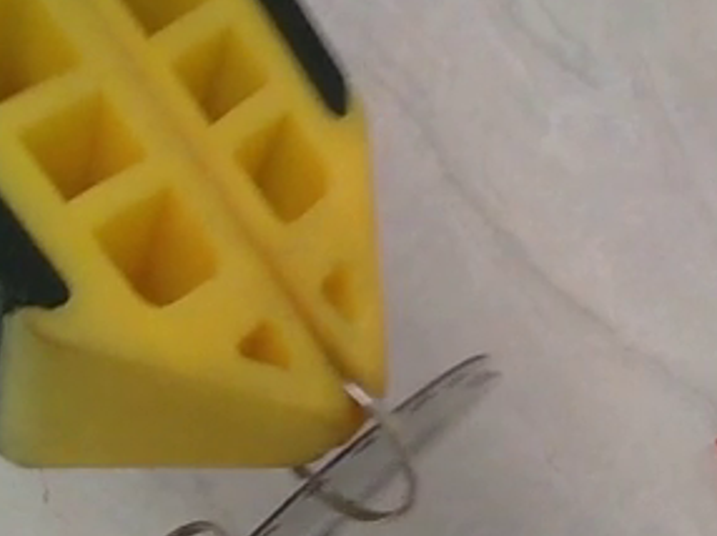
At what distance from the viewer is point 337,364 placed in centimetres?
10.7

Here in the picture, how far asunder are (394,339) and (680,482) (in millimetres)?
127

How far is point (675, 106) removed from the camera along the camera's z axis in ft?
1.72

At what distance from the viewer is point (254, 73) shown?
111 mm

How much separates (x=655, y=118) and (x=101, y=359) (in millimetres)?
466

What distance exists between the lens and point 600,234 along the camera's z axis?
0.45m

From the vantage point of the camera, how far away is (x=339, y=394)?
0.348 feet

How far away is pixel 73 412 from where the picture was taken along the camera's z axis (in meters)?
0.10

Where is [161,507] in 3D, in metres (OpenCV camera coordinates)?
(-0.061, 0.075, 0.307)

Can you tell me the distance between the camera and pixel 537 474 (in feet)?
1.18

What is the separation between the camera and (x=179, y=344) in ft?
0.31

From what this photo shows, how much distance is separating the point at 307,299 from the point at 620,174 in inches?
15.65

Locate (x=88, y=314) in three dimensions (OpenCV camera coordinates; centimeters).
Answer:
(-2.5, 0.4, 9.1)

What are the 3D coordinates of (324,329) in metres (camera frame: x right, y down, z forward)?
(-0.004, 0.007, 0.106)

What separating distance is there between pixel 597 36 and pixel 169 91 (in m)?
0.47

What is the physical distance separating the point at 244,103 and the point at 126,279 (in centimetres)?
2.3

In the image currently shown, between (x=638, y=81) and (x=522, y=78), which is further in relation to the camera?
(x=638, y=81)

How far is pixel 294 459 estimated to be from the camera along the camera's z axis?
0.369ft

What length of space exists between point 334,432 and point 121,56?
45mm
